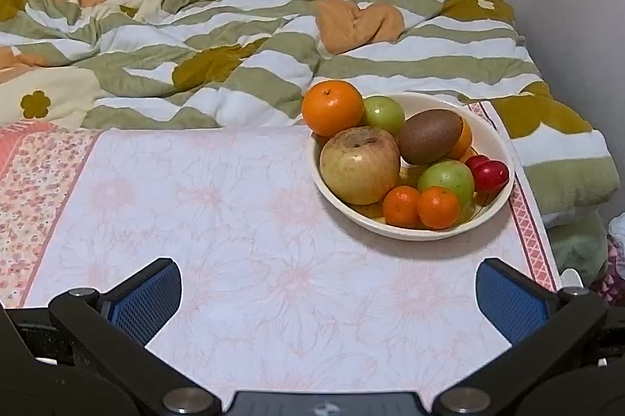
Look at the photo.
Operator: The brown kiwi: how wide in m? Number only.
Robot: 0.059
